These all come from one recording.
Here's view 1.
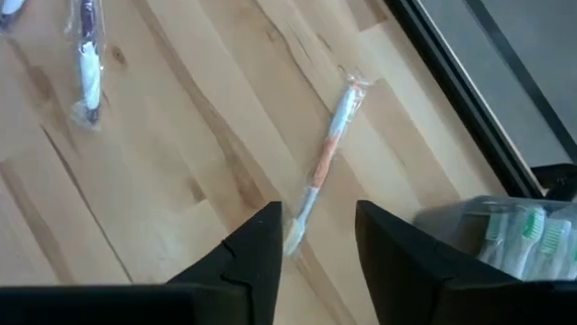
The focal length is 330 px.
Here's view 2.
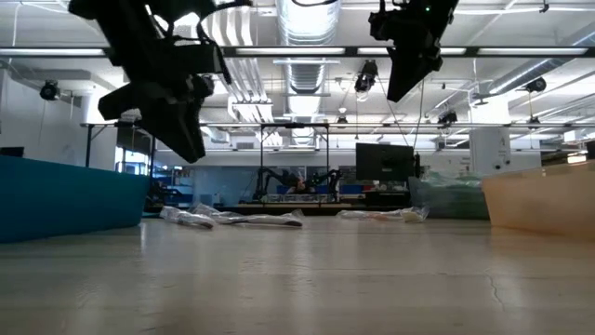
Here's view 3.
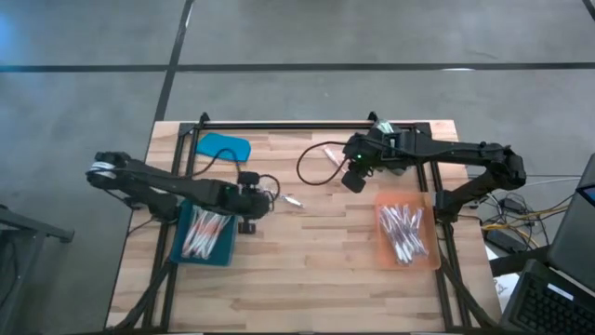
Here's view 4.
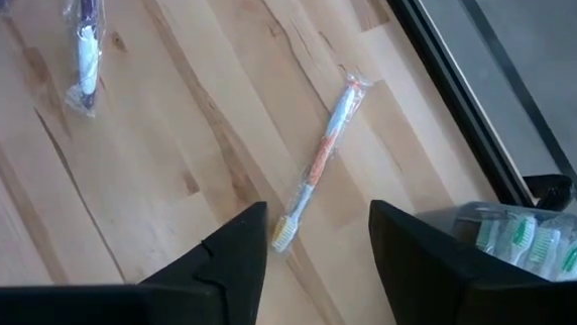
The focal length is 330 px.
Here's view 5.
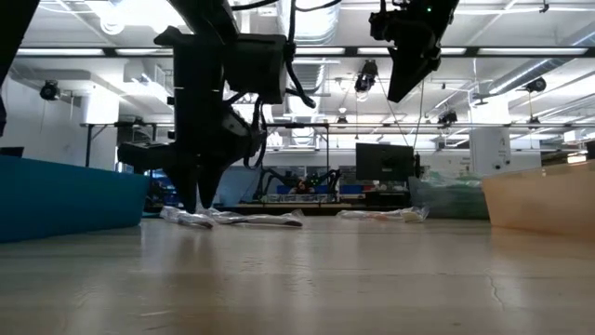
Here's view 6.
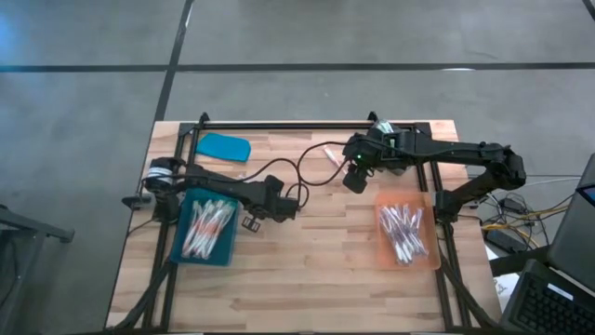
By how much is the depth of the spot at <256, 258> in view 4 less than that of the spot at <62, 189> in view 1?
189 mm.

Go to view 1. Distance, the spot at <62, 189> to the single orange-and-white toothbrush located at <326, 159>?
229 mm.

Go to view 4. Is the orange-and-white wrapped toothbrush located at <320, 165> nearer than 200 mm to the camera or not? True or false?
False.

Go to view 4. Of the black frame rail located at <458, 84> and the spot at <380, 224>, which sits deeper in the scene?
The black frame rail located at <458, 84>.

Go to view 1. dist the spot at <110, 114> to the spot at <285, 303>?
228 mm.

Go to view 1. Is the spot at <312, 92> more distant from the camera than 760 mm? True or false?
False.

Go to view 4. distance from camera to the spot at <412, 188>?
334 mm.

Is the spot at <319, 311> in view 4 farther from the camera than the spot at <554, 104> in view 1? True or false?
False.

